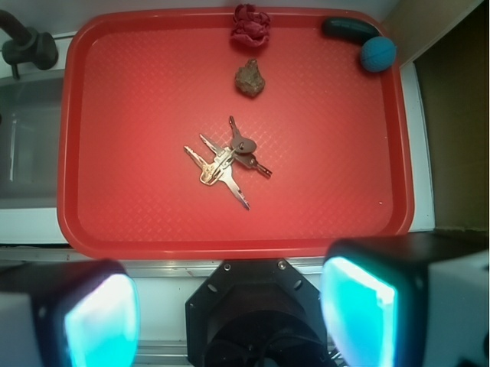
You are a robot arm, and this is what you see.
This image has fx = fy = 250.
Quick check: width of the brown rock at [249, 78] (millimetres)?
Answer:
Approximately 30 mm.
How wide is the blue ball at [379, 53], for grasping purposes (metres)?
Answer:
Approximately 0.040 m.
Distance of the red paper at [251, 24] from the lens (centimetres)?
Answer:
Approximately 28.3 cm.
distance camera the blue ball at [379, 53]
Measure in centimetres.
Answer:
Approximately 28.0 cm.
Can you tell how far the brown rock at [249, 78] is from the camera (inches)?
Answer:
Approximately 11.1 in.
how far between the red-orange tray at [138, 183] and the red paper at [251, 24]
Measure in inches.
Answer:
Approximately 8.9 in.
